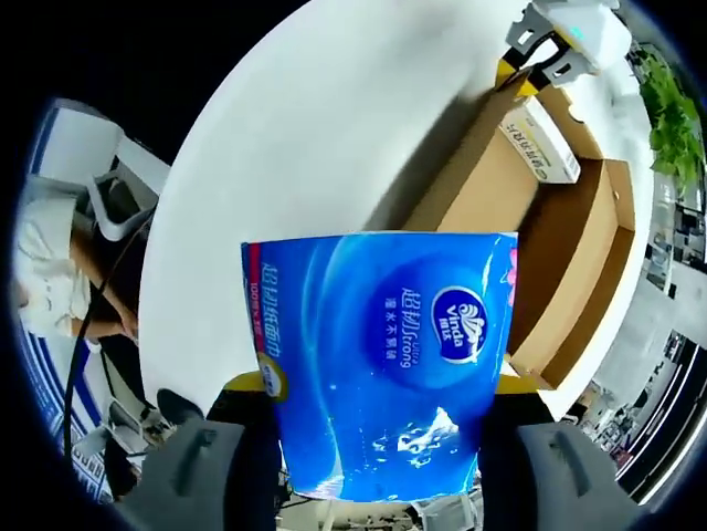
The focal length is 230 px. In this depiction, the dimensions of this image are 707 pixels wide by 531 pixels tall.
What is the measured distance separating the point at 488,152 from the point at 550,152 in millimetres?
80

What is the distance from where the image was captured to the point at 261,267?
0.06 m

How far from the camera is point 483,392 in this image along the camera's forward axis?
0.199 ft

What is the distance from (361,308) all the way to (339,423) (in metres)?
0.04

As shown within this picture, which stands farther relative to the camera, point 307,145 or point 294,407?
point 307,145

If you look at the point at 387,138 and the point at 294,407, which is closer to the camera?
the point at 294,407

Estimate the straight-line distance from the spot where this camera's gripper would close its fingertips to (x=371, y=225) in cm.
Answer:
14.3

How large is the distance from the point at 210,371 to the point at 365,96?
379mm

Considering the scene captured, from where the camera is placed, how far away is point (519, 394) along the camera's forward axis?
7.1 centimetres

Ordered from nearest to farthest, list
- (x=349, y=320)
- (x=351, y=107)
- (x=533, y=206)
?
(x=349, y=320), (x=351, y=107), (x=533, y=206)

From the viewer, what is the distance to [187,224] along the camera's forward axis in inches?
7.54

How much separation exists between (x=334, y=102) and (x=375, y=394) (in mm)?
244

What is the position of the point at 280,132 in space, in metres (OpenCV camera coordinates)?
(-0.088, -0.137, 0.187)

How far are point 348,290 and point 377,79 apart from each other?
0.24 metres

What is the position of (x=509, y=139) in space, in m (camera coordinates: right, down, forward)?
(0.177, -0.165, 0.220)

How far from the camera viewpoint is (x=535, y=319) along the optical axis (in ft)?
0.63

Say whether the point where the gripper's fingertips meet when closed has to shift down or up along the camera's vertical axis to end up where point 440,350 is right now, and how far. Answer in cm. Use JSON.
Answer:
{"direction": "up", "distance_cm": 3.4}

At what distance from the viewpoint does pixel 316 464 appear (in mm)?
63

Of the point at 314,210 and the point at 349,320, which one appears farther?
the point at 314,210

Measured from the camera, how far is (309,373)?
0.06 meters

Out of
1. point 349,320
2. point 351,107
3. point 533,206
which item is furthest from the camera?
point 533,206

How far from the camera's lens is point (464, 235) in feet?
0.20

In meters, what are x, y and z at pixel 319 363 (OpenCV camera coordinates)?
(-0.014, 0.026, 0.061)

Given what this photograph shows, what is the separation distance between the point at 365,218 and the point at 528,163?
0.23 m

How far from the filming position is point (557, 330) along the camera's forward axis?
0.719 ft

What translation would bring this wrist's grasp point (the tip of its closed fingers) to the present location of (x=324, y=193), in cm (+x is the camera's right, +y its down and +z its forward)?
(-5.5, -13.0, 8.4)

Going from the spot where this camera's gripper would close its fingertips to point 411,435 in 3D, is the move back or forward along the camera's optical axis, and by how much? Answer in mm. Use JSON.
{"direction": "back", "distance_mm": 67}
